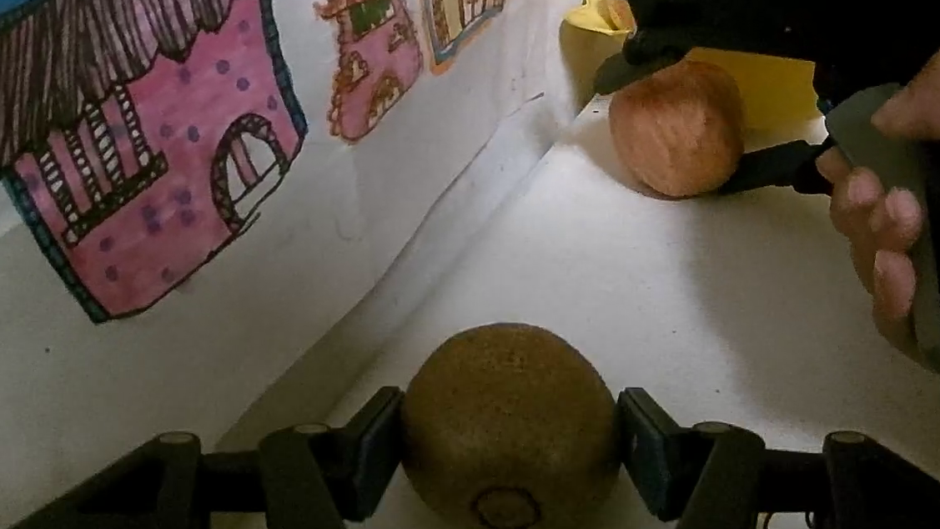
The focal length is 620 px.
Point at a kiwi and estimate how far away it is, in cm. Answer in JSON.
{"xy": [507, 415], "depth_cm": 12.1}
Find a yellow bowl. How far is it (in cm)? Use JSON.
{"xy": [776, 88], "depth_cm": 28.7}
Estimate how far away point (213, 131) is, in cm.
12.6
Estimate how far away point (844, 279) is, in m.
0.233
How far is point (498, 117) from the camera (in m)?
0.272
